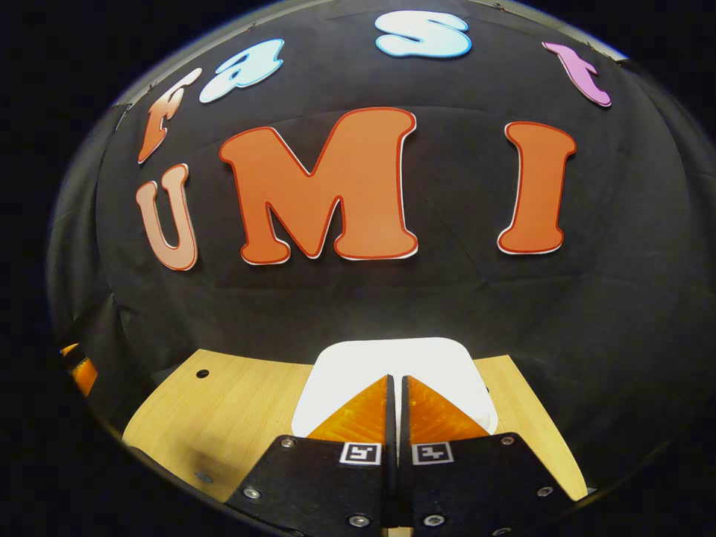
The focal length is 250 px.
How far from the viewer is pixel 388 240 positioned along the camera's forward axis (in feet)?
1.254

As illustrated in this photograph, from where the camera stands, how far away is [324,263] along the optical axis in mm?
420

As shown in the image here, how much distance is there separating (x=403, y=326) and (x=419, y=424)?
0.386 m

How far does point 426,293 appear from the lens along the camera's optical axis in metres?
0.420

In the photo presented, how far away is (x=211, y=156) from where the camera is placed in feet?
1.172

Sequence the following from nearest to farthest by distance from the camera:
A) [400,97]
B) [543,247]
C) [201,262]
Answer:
[400,97] → [543,247] → [201,262]

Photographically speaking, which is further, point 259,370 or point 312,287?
point 259,370

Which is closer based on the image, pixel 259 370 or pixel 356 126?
pixel 356 126

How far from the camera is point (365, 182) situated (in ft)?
1.133

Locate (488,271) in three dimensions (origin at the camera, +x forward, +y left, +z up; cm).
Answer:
(38.3, -23.2, -0.6)

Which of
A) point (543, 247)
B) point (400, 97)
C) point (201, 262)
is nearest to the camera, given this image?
point (400, 97)

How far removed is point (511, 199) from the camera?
0.322m

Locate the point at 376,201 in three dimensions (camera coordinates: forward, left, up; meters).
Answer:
(0.356, -0.026, 0.119)

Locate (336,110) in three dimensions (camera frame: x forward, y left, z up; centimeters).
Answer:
(30.5, 4.6, 28.6)

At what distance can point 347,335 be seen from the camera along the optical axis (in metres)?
0.491

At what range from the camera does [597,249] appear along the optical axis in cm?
31.4

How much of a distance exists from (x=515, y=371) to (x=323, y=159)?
2.203 ft

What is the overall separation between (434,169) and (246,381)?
26.37 inches

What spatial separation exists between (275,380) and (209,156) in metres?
0.588

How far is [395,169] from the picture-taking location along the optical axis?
332 mm

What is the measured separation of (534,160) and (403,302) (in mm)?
381

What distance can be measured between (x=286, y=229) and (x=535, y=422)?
65.0cm

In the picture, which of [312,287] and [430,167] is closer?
[430,167]
